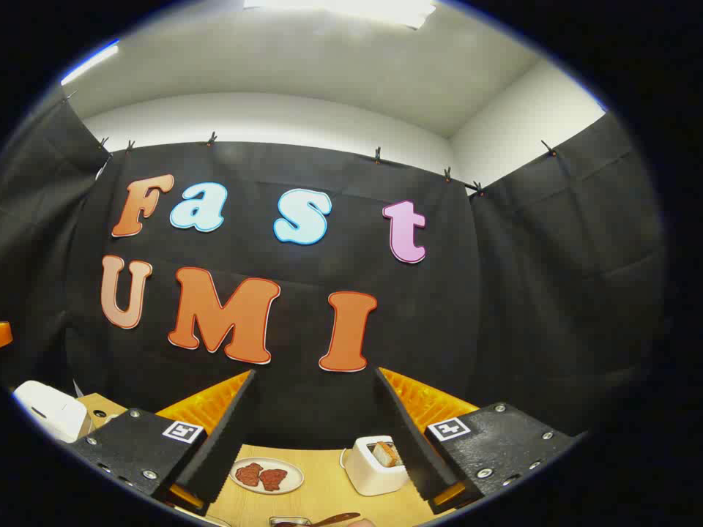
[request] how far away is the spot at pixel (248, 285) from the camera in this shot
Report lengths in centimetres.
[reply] About 71.0 centimetres
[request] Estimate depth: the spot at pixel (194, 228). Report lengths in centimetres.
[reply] About 70.7 centimetres
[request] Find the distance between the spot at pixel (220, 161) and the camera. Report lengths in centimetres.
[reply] About 81.4 centimetres
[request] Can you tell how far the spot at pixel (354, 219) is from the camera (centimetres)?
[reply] About 90.0 centimetres
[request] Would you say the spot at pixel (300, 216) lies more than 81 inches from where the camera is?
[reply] Nope
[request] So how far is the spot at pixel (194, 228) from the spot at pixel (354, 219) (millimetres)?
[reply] About 610 millimetres
